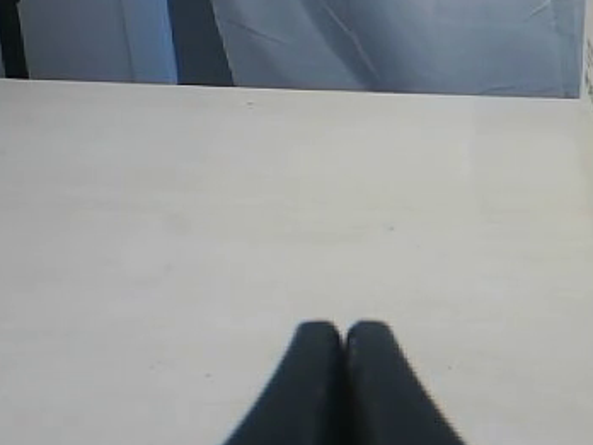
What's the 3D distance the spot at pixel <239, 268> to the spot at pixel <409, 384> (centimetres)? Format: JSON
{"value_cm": 39.3}
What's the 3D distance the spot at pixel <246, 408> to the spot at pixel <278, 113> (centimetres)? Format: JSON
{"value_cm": 32.1}
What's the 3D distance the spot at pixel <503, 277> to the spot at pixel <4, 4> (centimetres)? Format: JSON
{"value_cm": 58.1}
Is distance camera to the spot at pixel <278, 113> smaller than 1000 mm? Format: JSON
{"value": true}
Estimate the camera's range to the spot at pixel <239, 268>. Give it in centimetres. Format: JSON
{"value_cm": 48.8}
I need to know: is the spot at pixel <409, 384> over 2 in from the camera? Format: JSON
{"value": true}
